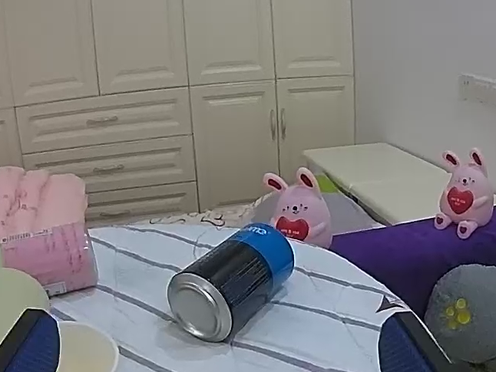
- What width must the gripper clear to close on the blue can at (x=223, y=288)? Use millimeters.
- 63 millimeters
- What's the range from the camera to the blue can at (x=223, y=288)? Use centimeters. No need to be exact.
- 36 centimeters
